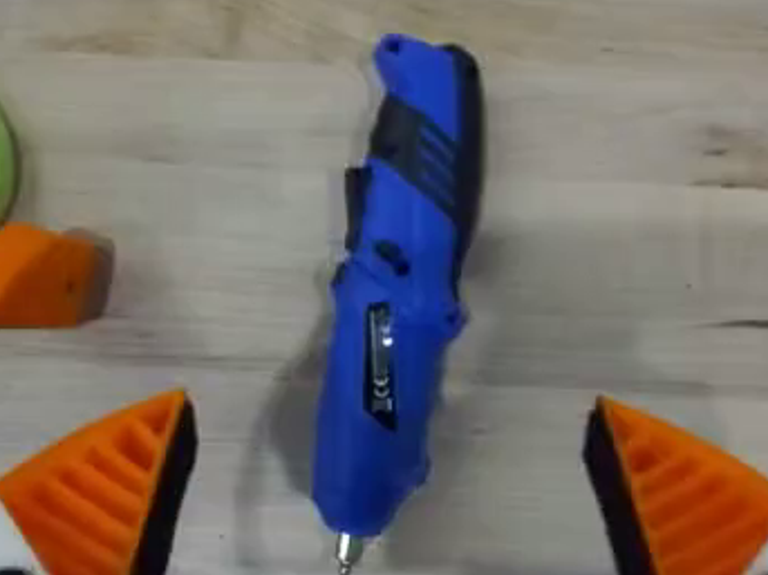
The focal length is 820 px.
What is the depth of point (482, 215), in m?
0.360
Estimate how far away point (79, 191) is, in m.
0.365
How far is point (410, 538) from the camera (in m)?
0.370
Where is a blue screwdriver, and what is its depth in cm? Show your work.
Position in the image: (397, 316)
Edges: (332, 302), (463, 320)
Apparent span = sqrt((463 - 332)^2 + (320 - 302)^2) = 132 px
True span ≈ 5.4 cm
Depth = focal length * true span / apparent span = 820 * 5.4 / 132 = 33.5 cm
